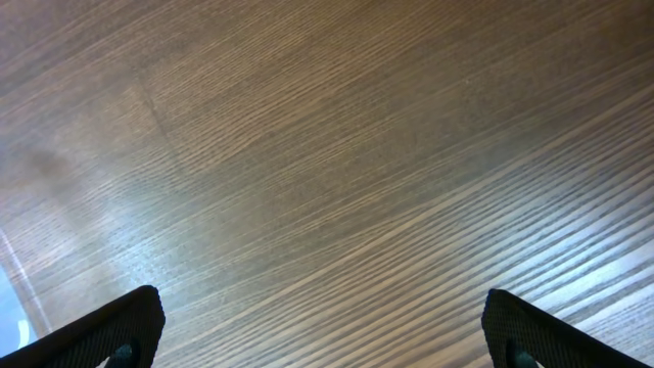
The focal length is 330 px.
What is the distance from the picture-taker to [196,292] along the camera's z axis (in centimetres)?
28.4

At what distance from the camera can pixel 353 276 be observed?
276 mm

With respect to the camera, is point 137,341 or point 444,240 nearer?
point 137,341

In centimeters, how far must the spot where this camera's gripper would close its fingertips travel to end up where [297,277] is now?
19.1

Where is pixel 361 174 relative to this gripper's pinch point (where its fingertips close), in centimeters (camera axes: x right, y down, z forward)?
(3.1, -4.2, 18.0)

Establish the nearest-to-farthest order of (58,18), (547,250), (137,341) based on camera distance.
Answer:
(137,341) < (547,250) < (58,18)

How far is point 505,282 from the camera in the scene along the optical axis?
0.269 meters

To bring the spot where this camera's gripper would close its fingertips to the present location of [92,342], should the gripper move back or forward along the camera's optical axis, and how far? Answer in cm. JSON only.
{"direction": "back", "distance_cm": 2.8}

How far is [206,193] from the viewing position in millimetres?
282

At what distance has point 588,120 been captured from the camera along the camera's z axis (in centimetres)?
26.4

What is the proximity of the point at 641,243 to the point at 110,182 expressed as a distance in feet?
1.453

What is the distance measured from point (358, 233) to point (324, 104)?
0.362 ft

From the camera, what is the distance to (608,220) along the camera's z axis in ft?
0.866

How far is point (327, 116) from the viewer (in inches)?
10.84

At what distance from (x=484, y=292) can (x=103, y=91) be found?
14.42 inches

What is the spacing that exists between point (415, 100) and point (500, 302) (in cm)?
21.1

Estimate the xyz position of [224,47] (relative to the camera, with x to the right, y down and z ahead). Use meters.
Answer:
(-0.084, -0.115, 0.280)

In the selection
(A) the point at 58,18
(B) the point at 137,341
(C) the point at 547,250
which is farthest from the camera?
(A) the point at 58,18

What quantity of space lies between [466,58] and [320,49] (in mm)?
120

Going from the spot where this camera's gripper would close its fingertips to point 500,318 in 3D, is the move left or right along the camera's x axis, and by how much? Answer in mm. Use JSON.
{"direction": "right", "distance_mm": 47}

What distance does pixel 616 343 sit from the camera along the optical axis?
265mm

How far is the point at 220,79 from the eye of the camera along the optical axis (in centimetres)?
28.0

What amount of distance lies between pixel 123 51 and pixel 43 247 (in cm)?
18.7

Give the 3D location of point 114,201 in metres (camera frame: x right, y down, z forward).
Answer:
(-0.182, 0.017, 0.287)

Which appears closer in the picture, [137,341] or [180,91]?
[137,341]

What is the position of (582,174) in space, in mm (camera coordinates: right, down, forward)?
(209, -7, 265)

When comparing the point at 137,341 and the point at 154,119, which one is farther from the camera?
the point at 154,119
